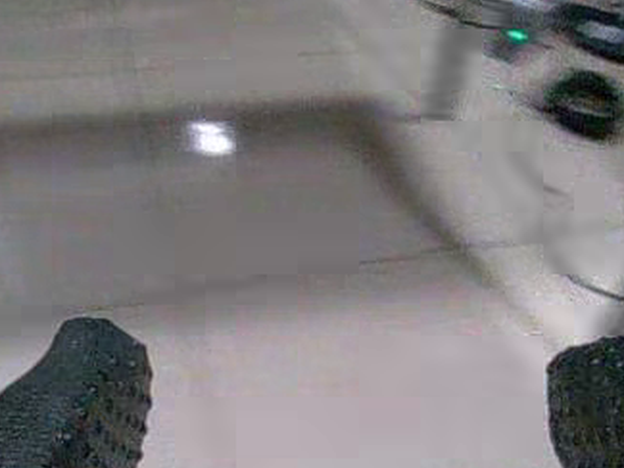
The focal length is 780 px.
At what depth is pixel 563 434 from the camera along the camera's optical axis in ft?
0.321

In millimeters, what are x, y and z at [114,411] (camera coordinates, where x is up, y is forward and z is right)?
(-20, 84, -22)

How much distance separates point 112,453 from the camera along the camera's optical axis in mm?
83

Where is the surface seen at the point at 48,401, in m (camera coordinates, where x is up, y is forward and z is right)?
(-0.016, 0.074, -0.026)

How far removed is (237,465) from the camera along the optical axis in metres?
0.834

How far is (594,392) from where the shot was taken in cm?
8.9

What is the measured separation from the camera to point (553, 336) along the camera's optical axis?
0.986 m

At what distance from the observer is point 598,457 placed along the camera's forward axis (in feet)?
0.287

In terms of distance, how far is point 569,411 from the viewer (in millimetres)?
96

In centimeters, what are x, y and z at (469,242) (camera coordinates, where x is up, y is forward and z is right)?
(-1.4, 108.7, 21.8)

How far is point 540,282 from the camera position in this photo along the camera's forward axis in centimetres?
104.4

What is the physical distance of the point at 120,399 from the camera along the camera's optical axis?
0.283ft
